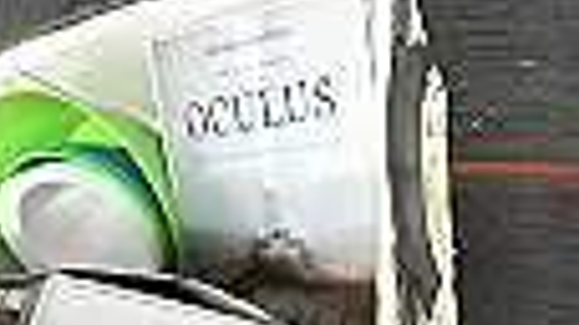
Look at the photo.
> For the point at (99,124) and the point at (175,236), which is farther from the camera?
point at (99,124)
> What is the distance between the camera and the point at (571,200)? In centimeters, please. Just the number.
33.6
> What's the distance to the point at (500,134) from the camera position? In centimeters, please. Just the number.
37.4
